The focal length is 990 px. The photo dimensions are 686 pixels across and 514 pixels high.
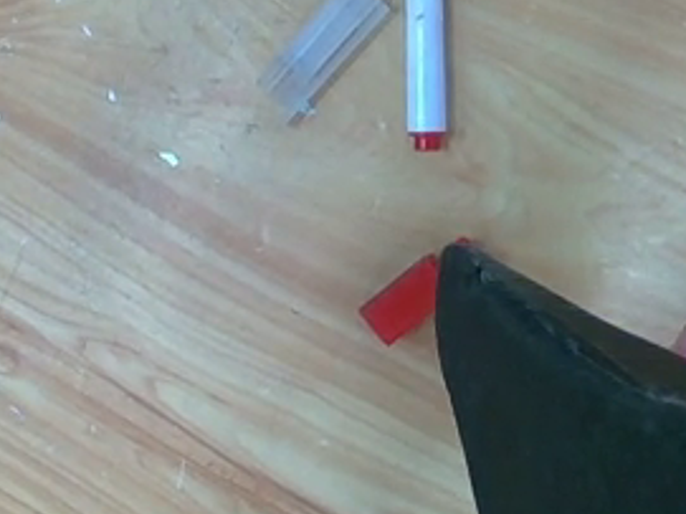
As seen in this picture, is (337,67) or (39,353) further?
(39,353)

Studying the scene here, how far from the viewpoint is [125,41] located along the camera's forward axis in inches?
11.16

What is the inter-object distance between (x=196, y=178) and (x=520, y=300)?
174 millimetres

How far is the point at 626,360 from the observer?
106 mm

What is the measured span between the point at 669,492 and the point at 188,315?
0.698 ft

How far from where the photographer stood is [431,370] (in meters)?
0.280

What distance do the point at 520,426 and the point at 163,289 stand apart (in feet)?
0.599

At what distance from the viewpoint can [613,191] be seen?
268 mm

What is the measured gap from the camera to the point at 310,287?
0.927 feet

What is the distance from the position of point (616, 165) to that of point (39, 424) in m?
0.182

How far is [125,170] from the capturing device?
28.8 centimetres

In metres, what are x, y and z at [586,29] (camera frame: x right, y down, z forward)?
(0.062, -0.059, 0.264)

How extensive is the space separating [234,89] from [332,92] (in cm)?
2.8

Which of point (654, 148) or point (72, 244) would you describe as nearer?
point (654, 148)

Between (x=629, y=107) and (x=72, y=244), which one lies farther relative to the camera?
(x=72, y=244)

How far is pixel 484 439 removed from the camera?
0.135 metres

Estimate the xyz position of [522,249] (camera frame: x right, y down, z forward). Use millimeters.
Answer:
(46, -3, 273)

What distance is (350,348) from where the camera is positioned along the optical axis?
11.14 inches

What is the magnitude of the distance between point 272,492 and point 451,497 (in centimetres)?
5.0

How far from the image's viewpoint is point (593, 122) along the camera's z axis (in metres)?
0.266

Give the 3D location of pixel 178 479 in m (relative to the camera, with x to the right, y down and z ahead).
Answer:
(-0.049, 0.065, 0.295)
